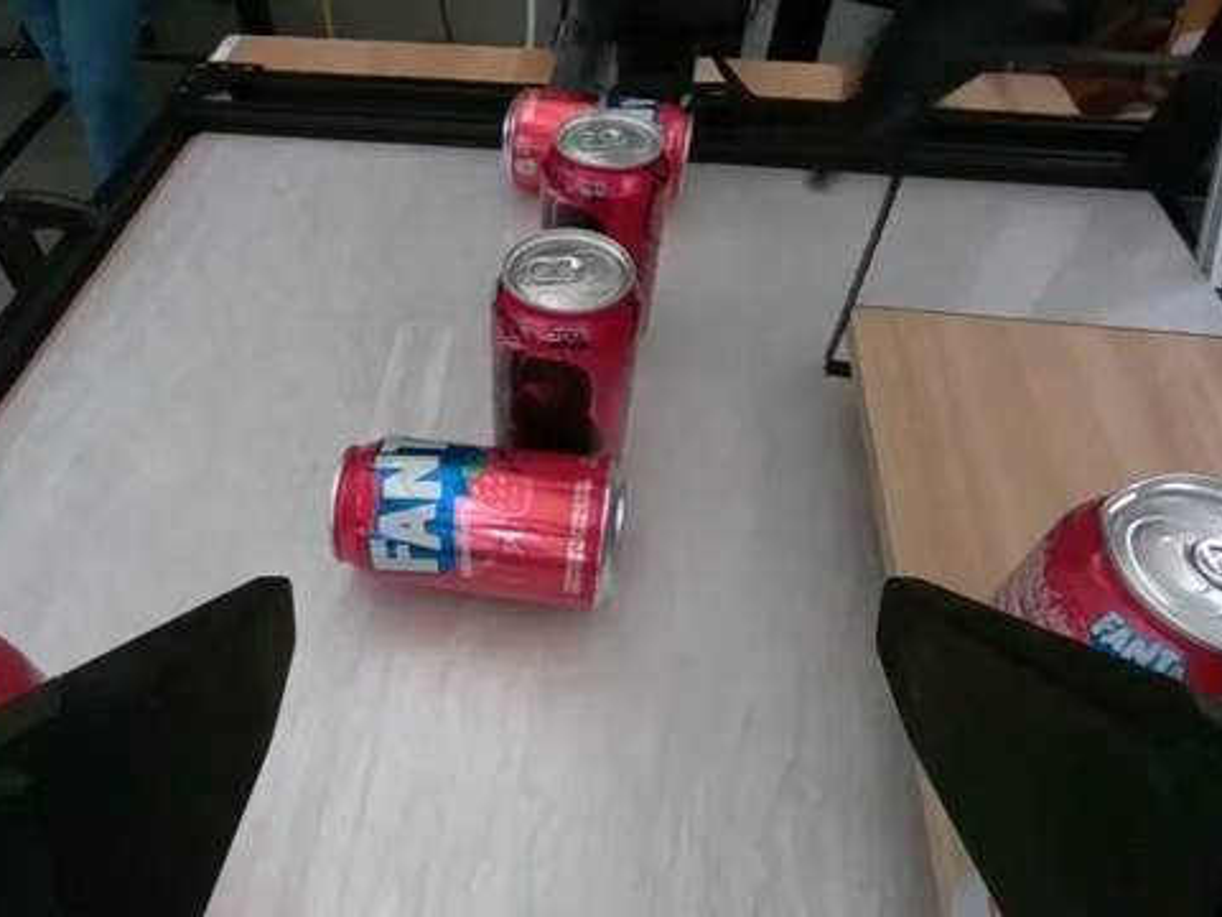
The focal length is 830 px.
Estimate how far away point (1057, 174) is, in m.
0.59
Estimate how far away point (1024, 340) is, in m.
0.42
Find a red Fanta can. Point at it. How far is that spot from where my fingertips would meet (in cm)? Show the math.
Where the fingertips would meet: pixel (580, 610), depth ≈ 11.0 cm
Red Fanta can: pixel (607, 174), depth ≈ 39.3 cm
Ahead = object depth − fingertip depth = 39.3 − 11.0 = 28.3 cm
Right of the fingertips ≈ 3.9 cm
Down from the fingertips ≈ -15.8 cm
Distance = √(ahead² + right² + down²) = √(28.3² + 3.9² + (-15.8)²) = 32.6 cm
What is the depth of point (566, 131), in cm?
41.2
